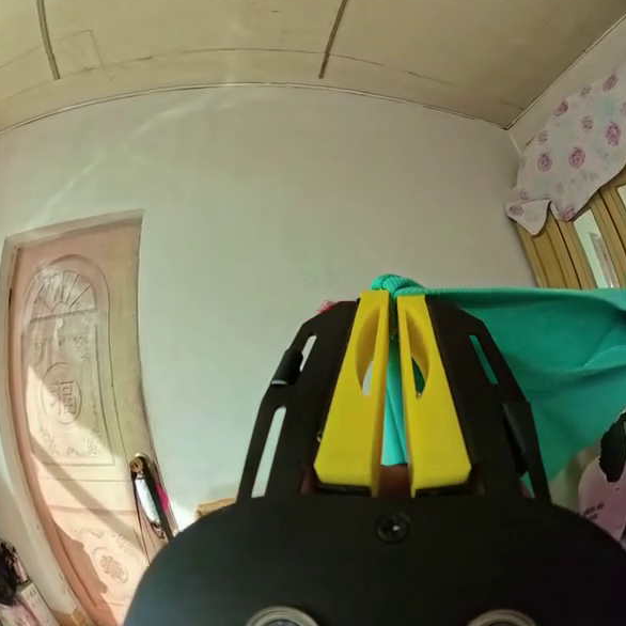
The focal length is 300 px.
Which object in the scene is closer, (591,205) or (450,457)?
(450,457)

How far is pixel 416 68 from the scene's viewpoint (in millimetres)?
1462

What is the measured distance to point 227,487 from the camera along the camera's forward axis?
119.2 centimetres

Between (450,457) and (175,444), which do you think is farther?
(175,444)

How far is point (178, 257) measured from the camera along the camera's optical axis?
136.8cm

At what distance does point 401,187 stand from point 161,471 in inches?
74.71

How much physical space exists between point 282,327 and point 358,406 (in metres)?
1.301

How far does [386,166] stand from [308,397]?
1.817m

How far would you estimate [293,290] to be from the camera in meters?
1.404

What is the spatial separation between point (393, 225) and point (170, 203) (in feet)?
3.853

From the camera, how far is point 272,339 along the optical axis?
1354mm

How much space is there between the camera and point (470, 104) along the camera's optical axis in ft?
5.611

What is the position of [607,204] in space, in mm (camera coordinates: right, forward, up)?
(1607, 1051, 622)

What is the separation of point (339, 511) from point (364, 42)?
6.709ft

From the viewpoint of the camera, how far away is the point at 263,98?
5.250 feet

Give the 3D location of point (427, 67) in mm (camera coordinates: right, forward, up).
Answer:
(633, 1440, 1593)

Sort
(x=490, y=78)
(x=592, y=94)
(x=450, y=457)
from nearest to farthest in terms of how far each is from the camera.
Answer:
(x=450, y=457) < (x=592, y=94) < (x=490, y=78)

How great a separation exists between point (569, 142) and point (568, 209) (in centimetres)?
45.4

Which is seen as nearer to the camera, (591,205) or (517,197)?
(591,205)

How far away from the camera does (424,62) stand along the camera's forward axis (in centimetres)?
140.3

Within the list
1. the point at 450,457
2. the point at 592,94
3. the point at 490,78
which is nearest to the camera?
the point at 450,457

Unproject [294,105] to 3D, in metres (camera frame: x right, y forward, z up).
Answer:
(-0.186, 1.617, 1.264)

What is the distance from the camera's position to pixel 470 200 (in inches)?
65.46
